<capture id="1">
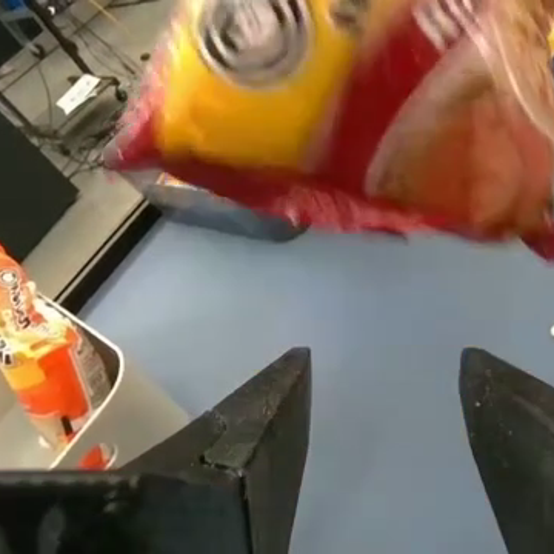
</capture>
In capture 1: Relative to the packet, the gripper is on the right.
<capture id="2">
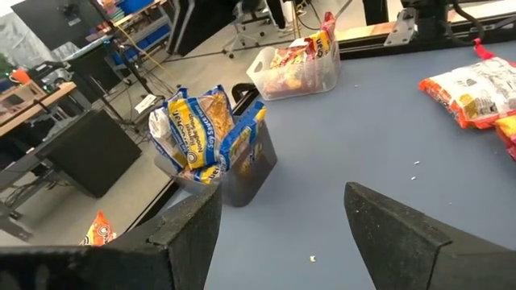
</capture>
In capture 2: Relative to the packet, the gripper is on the left.
